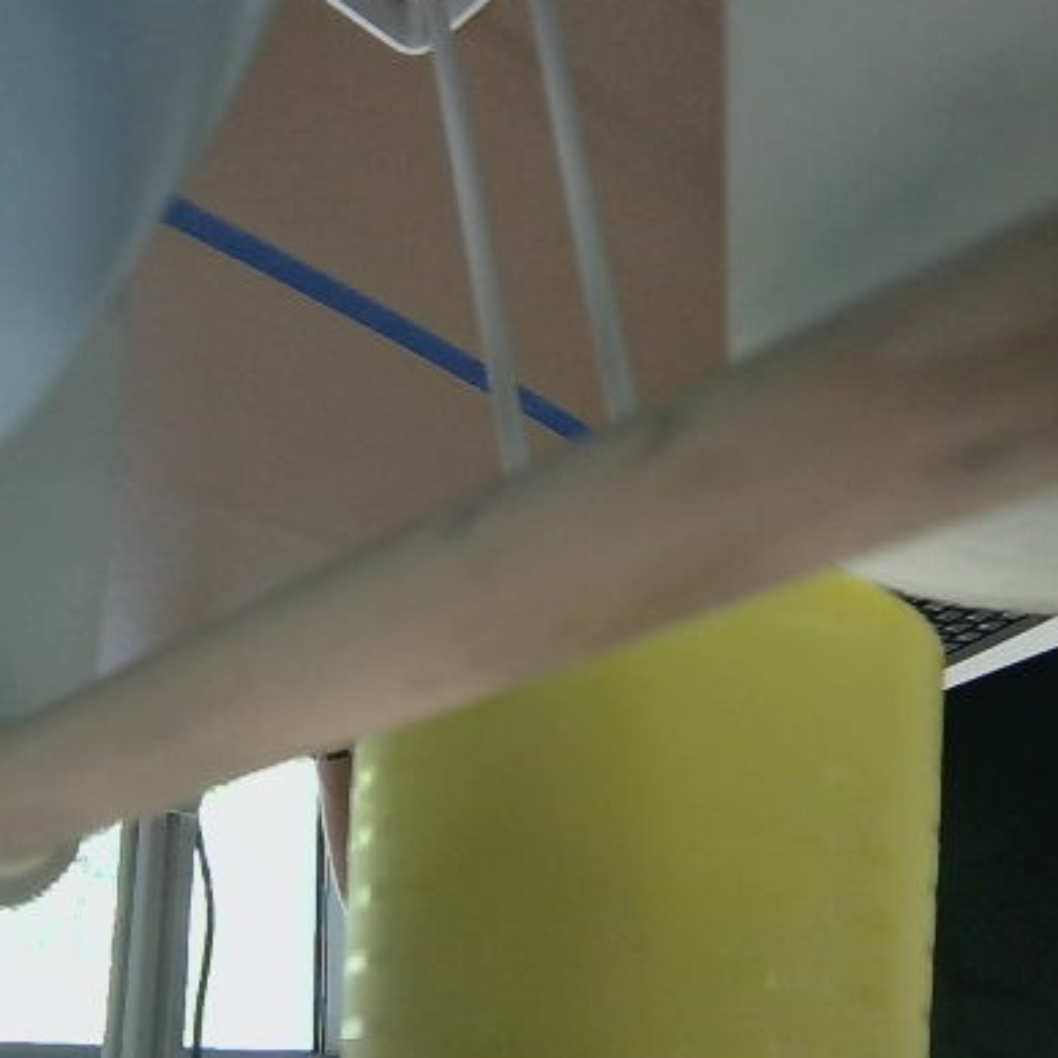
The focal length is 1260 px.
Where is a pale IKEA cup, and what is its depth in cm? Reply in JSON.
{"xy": [639, 972], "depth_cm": 10.7}
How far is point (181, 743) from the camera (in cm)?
10.0
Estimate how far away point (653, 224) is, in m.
0.308
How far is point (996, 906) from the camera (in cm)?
49.3
